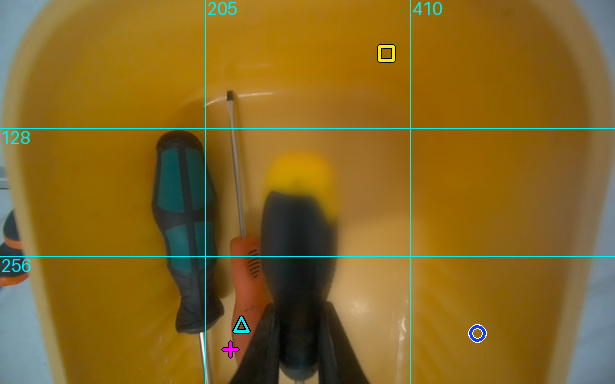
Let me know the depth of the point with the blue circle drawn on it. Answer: around 8.4 cm
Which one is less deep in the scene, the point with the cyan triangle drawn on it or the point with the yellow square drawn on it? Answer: the point with the yellow square drawn on it
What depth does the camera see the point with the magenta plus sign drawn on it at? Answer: around 14.2 cm
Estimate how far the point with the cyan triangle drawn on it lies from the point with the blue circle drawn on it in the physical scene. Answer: around 10.5 cm
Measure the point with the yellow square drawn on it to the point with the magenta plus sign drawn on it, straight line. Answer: around 17.8 cm
